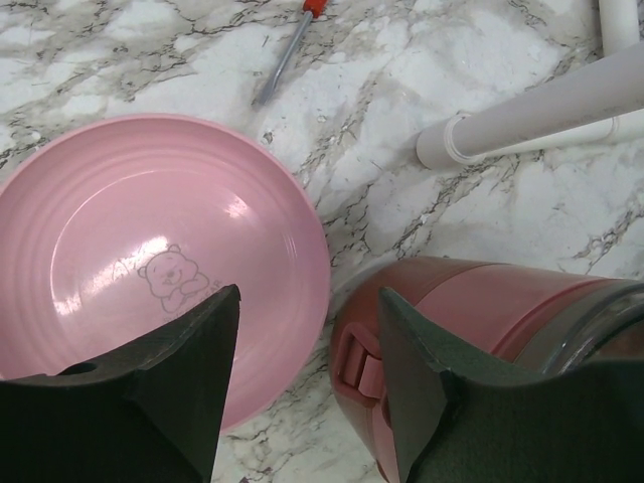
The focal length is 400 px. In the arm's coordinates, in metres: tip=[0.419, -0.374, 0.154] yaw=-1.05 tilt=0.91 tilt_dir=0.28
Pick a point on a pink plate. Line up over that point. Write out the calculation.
Pink plate: pixel (139, 213)
Spot straight below the gripper: (260, 273)
Error right in the picture ≈ -0.075 m
Error up in the picture ≈ 0.040 m
Picture right, in the arm's axes = (cos(yaw), sin(yaw)) = (cos(-1.05), sin(-1.05)) = (0.498, -0.867)
Picture up, in the arm's axes = (-sin(yaw), cos(yaw)) = (0.867, 0.498)
Move = error right * picture right + error up * picture up = -0.075 * (0.498, -0.867) + 0.040 * (0.867, 0.498) = (-0.003, 0.085) m
Target = tip + move = (0.419, -0.374) + (-0.003, 0.085) = (0.416, -0.289) m
Distance to move = sqrt((-0.003)^2 + 0.085^2) = 0.085 m
Lined up before the move (within 0.02 m)? 0.085 >= 0.02, so no
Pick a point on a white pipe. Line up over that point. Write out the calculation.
White pipe: pixel (605, 90)
Spot straight below the gripper: (260, 273)
Error right in the picture ≈ 0.120 m
Error up in the picture ≈ 0.082 m
Picture right, in the arm's axes = (cos(yaw), sin(yaw)) = (cos(-1.05), sin(-1.05)) = (0.498, -0.867)
Picture up, in the arm's axes = (-sin(yaw), cos(yaw)) = (0.867, 0.498)
Move = error right * picture right + error up * picture up = 0.120 * (0.498, -0.867) + 0.082 * (0.867, 0.498) = (0.131, -0.063) m
Target = tip + move = (0.419, -0.374) + (0.131, -0.063) = (0.550, -0.437) m
Distance to move = sqrt(0.131^2 + (-0.063)^2) = 0.145 m
Lined up before the move (within 0.02 m)? 0.145 >= 0.02, so no
